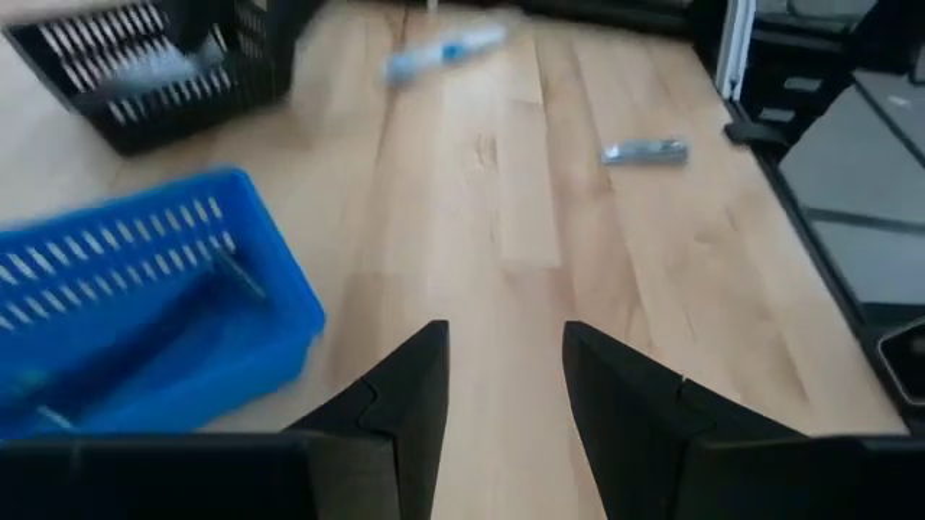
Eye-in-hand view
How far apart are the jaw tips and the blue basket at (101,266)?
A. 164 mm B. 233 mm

B

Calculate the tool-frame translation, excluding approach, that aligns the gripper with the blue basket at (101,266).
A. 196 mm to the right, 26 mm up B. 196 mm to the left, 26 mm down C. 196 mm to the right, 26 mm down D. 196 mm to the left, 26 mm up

B

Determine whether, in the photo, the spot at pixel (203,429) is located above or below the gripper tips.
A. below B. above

A

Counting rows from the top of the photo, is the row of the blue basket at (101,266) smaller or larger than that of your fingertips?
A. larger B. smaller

B

